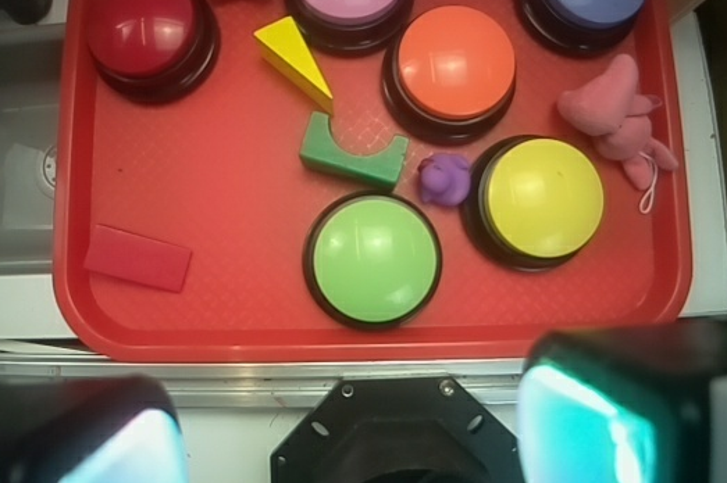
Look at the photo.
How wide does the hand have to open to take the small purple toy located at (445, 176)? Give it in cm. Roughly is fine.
3 cm

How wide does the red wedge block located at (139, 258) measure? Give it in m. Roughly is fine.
0.03 m

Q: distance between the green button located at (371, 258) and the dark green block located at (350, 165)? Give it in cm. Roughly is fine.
6 cm

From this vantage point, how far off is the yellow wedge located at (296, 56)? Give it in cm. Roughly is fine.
27 cm

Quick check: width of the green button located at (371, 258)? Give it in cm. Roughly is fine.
8 cm

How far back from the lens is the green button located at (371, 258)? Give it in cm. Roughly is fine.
26 cm

